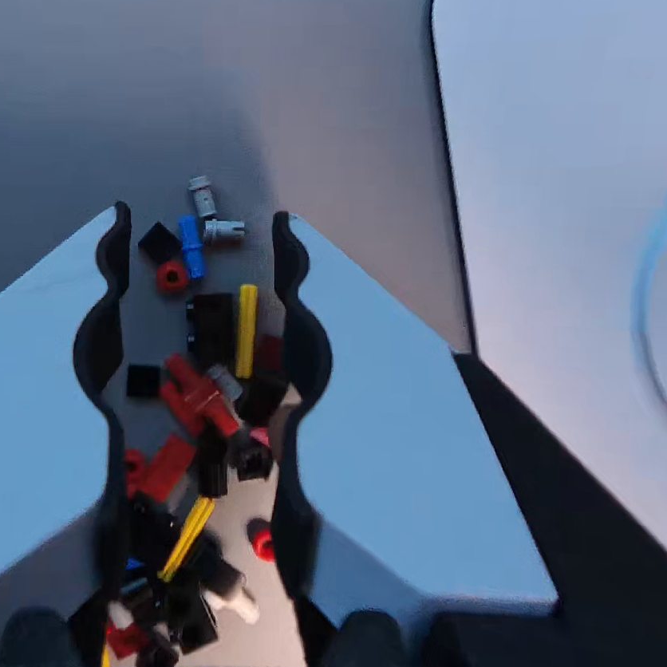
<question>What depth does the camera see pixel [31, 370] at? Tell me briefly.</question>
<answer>Pixel [31, 370] lies at roughly 0.083 meters from the camera.</answer>
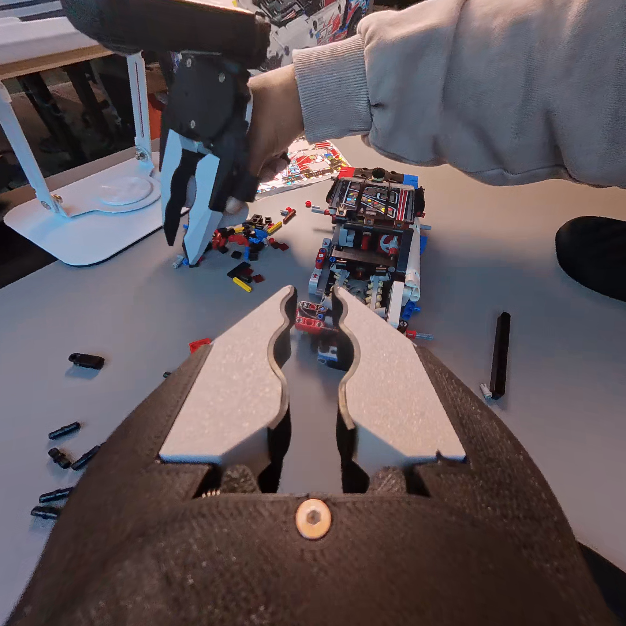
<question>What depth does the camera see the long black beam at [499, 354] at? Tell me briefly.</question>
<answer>The long black beam at [499, 354] lies at roughly 0.234 meters from the camera.</answer>
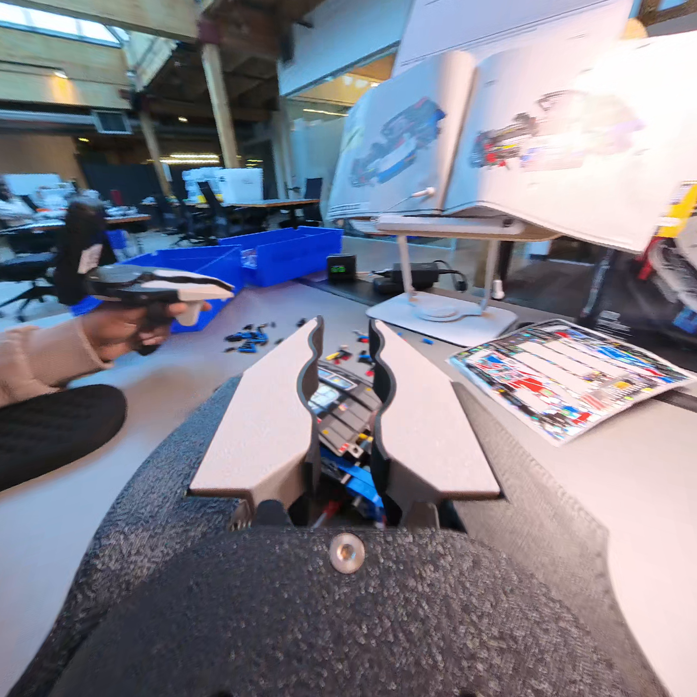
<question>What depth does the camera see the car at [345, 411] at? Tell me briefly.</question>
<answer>The car at [345, 411] lies at roughly 0.223 meters from the camera.</answer>
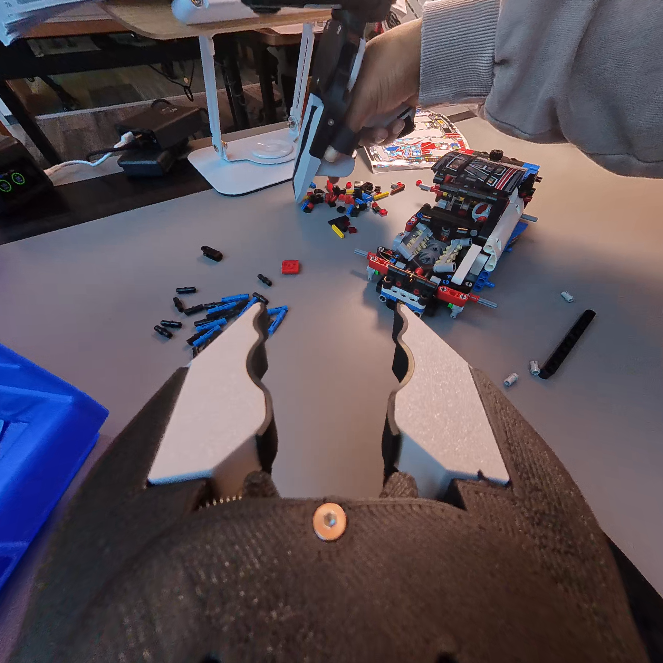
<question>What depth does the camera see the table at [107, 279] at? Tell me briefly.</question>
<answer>The table at [107, 279] lies at roughly 0.268 meters from the camera.</answer>
